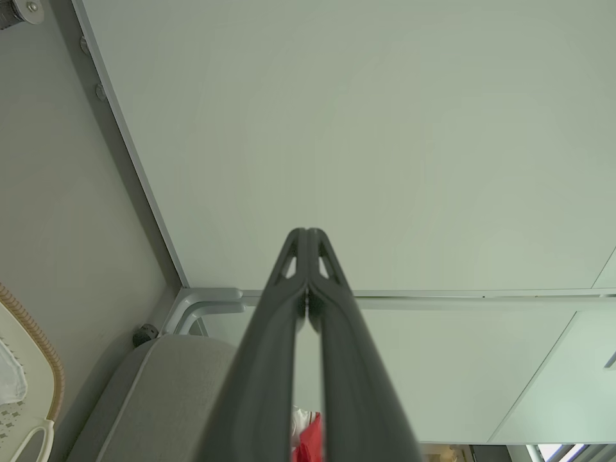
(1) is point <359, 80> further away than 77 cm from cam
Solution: no
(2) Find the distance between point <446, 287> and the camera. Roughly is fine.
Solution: 89 cm
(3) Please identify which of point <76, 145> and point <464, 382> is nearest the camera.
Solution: point <76, 145>
